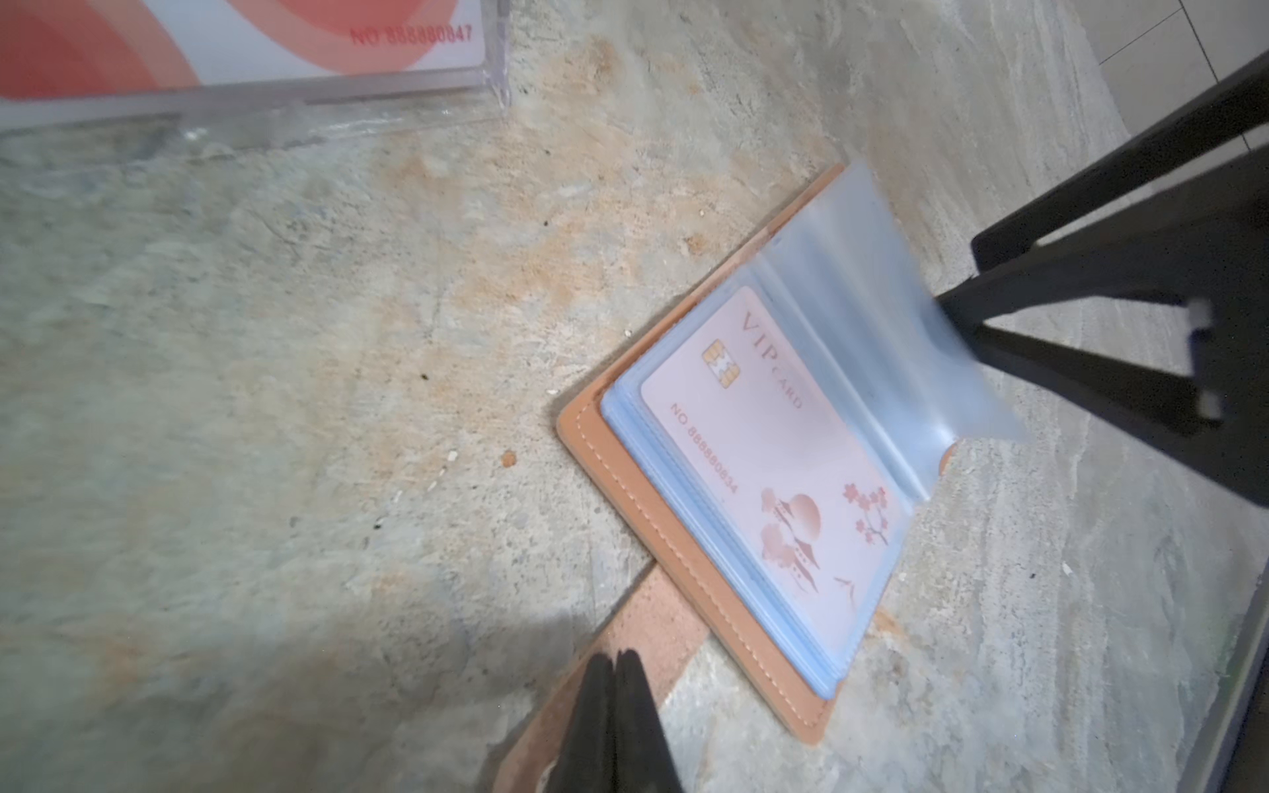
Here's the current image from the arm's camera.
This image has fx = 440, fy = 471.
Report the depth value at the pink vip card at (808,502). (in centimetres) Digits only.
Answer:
12.7
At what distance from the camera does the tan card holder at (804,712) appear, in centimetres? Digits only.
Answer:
11.4
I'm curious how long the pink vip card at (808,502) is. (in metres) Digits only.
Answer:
0.088
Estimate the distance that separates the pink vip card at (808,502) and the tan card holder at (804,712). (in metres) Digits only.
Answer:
0.050
